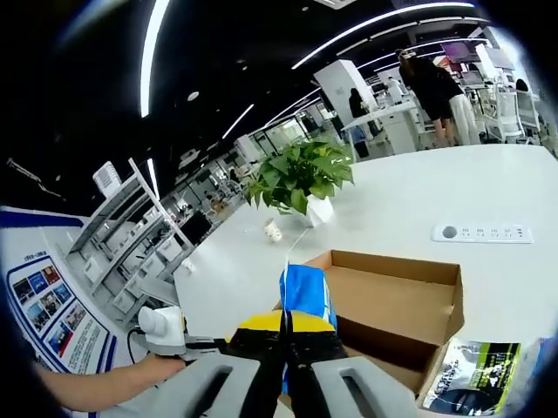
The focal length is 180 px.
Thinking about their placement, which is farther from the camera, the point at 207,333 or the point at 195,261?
the point at 195,261

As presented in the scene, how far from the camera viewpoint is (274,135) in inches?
217.34

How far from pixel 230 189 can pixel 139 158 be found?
339.7cm

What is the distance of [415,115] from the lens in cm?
213.2

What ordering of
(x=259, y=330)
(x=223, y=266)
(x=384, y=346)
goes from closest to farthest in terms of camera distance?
(x=259, y=330), (x=384, y=346), (x=223, y=266)

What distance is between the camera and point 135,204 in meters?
2.460

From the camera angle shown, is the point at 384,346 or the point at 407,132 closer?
the point at 384,346

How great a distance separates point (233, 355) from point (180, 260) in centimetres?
214.5

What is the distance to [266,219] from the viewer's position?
1052 millimetres

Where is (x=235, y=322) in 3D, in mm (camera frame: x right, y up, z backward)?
(-147, -290, -474)

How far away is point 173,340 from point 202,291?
2.040ft

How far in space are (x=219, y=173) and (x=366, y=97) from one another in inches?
206.88

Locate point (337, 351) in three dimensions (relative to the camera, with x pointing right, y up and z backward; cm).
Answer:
(2.3, -5.5, -6.4)

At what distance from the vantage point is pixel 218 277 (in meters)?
0.778

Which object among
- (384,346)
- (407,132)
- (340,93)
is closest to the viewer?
(384,346)

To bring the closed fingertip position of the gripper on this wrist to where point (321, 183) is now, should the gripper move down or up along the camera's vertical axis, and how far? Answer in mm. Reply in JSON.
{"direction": "up", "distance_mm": 182}

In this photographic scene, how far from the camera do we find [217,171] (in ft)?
18.723

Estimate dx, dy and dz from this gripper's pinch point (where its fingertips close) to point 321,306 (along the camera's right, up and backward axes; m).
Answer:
(0.013, -0.002, 0.010)

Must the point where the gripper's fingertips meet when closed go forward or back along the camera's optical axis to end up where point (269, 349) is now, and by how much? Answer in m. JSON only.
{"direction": "back", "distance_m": 0.061}

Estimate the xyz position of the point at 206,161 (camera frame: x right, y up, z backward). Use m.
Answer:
(-2.661, 2.105, -5.508)

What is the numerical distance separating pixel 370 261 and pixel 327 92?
5.913m

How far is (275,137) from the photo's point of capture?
554.0 centimetres

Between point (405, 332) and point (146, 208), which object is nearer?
point (405, 332)

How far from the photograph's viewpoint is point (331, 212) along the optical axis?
685 mm

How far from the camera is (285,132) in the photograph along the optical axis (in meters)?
5.542

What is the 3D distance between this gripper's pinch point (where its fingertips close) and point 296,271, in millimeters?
22

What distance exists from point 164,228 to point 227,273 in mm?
4643
